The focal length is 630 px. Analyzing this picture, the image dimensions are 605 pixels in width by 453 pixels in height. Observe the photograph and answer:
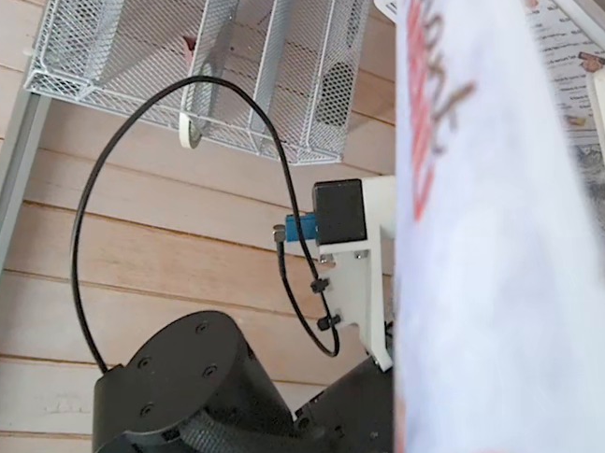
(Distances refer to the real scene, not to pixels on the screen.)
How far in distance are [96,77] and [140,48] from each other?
5.9 centimetres

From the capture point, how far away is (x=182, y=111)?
0.64 meters

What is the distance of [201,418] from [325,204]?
0.11 metres

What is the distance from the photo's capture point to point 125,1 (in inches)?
25.07

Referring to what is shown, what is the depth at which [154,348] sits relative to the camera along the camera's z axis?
283mm

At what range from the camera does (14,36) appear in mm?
670

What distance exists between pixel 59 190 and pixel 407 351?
663 mm

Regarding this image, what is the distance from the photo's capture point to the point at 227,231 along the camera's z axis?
0.76 meters

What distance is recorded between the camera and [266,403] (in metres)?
0.28

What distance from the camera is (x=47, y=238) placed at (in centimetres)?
69.3

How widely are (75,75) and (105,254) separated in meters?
0.19

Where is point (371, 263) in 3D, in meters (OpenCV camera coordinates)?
(0.036, 0.016, 0.314)

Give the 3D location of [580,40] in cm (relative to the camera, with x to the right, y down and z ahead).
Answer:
(18.7, -11.7, 38.8)

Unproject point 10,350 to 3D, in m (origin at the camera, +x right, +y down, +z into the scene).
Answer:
(-0.276, 0.106, 0.688)

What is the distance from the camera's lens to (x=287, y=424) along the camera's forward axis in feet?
0.98

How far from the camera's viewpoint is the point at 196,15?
66.7cm
